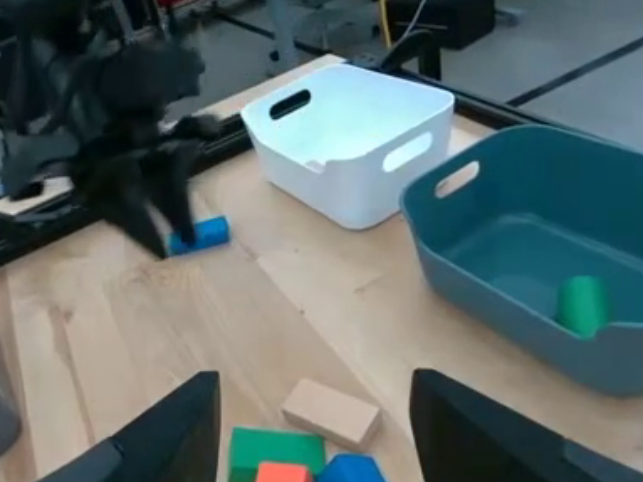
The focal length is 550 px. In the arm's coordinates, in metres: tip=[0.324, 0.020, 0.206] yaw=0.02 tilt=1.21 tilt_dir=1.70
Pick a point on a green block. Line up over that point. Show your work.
Green block: pixel (261, 445)
Where the gripper would land: below the picture
Error right in the picture ~ -0.074 m
Error up in the picture ~ 0.123 m
Picture right, in the arm's axes = (cos(yaw), sin(yaw)) = (cos(0.02), sin(0.02)) = (1.000, 0.020)
Picture up, in the arm's axes = (-sin(yaw), cos(yaw)) = (-0.020, 1.000)
Move = error right * picture right + error up * picture up = -0.074 * (1.000, 0.020) + 0.123 * (-0.020, 1.000) = (-0.076, 0.122) m
New position = tip + move = (0.324, 0.020) + (-0.076, 0.122) = (0.248, 0.142) m
Length of the move = sqrt((-0.076)**2 + 0.122**2) = 0.144 m
Lined up before moving (within 0.02 m)? 0.144 >= 0.02, so no
